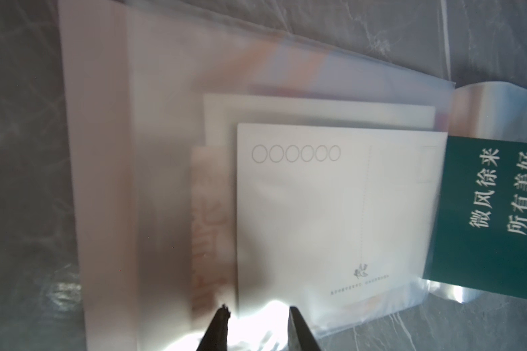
From which side of the photo should a sideways-moving cover start so that the dark green rectangular card seen at <511, 239> stays visible longer than the white card seen at <338, 189>, right or left?
A) left
B) right
A) left
In the camera image, which way should you not move to go from the white card seen at <338, 189> toward the dark green rectangular card seen at <511, 239>, left or right?
A) left
B) right
A) left
